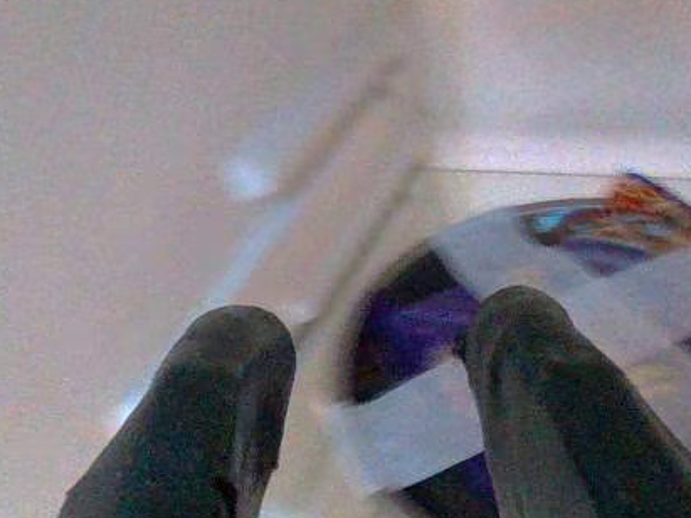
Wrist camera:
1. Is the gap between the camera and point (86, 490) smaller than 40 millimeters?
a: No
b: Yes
a
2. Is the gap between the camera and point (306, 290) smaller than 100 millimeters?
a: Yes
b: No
b
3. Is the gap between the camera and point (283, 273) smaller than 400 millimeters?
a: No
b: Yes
b
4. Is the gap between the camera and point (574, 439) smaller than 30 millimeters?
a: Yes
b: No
b
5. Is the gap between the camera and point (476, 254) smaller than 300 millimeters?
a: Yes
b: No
a
